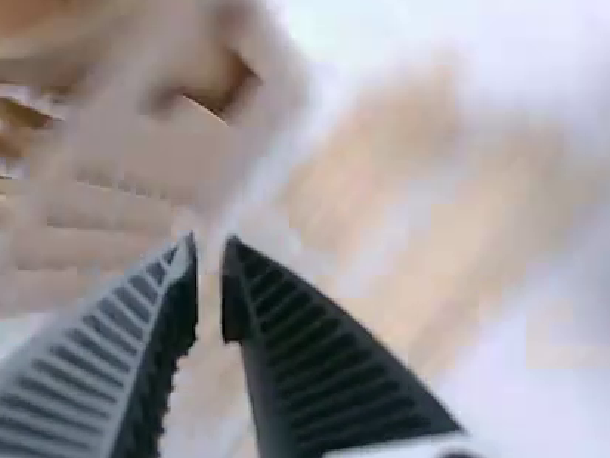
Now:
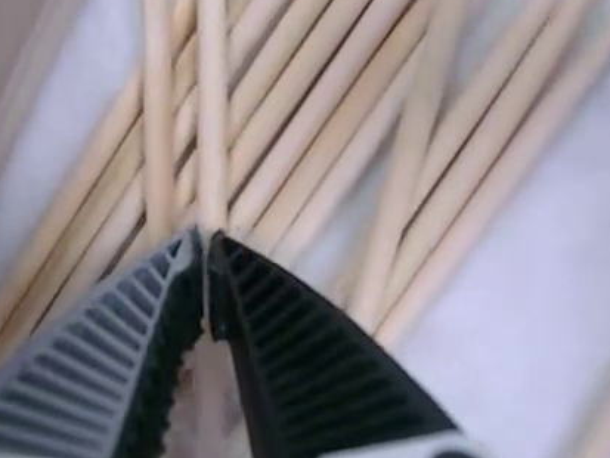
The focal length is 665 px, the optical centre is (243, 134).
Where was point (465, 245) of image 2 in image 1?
[477, 248]
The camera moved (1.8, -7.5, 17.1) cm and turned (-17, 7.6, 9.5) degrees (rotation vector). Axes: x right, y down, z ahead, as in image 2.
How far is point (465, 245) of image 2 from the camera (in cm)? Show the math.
Match in image 1: (477, 248)
Lens distortion: small
Corrected for the turn = (477, 248) rotated by (17, -7.6, -9.5) degrees = (381, 18)
Shift in y = 18 - 245 = -227 px
Pixels from centre = 18 - 134 = -116 px
Depth = (focal length * move down - pixels from centre * move ahead) / shift = (665 * (-7.5) - (-116) * 17.1) / (-227) = (-4987.5 - (-1983.6)) / (-227) = -3003.9 / (-227) = 13.2 cm
